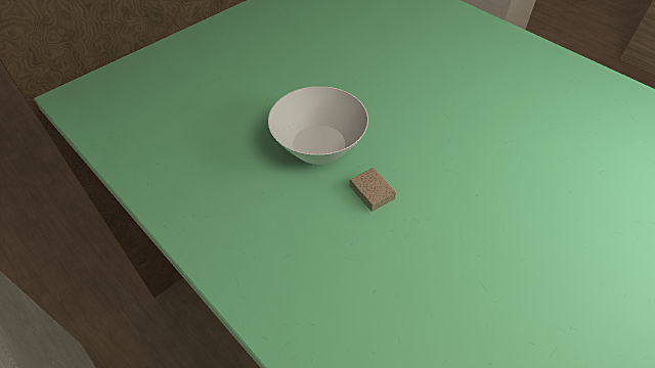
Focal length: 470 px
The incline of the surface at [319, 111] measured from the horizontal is 58 degrees.
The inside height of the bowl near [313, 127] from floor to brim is 0.055m.
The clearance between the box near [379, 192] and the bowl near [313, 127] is 0.038m.
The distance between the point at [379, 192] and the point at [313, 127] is 0.179m.
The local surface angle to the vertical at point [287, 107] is 29 degrees.
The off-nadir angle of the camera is 39 degrees.
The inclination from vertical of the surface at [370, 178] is 90 degrees.
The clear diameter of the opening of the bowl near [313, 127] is 0.149m.
